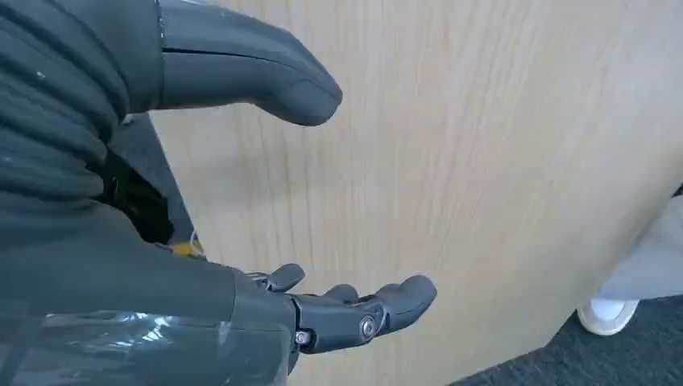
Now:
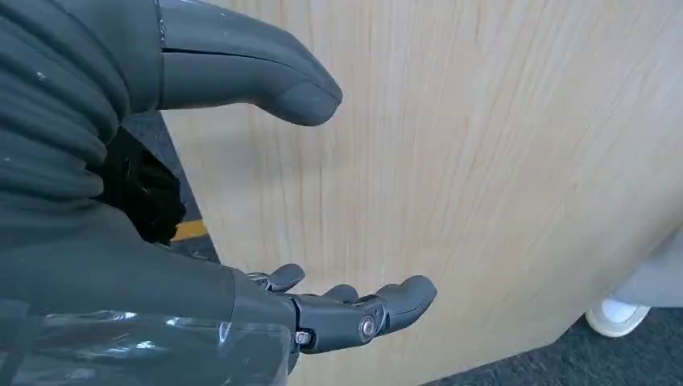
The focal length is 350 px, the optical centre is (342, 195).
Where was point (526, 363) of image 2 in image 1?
[521, 367]
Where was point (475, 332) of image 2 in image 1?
[469, 337]
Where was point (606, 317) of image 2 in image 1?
[597, 315]
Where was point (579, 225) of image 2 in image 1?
[557, 226]
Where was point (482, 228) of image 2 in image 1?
[465, 233]
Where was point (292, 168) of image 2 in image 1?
[281, 184]
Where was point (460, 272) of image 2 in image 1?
[448, 277]
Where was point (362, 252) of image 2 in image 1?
[352, 262]
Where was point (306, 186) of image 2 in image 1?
[295, 201]
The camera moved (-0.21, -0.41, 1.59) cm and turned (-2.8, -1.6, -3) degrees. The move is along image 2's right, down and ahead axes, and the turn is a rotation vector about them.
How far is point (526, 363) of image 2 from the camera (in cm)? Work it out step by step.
Match in image 1: (521, 367)
Lens distortion: small
With the camera's turn undone = (521, 367) rotated by (2.8, 1.6, 3) degrees = (520, 358)
Shift in x = 520 − 526 = -6 px, too small to triangulate
Depth by eye ≈ 72.5 cm
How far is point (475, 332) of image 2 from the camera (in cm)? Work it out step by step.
Match in image 1: (469, 337)
Lens distortion: small
With the camera's turn undone = (469, 337) rotated by (2.8, 1.6, 3) degrees = (471, 325)
Shift in y = 325 − 332 = -7 px, too small to triangulate
Depth by eye ≈ 56.9 cm
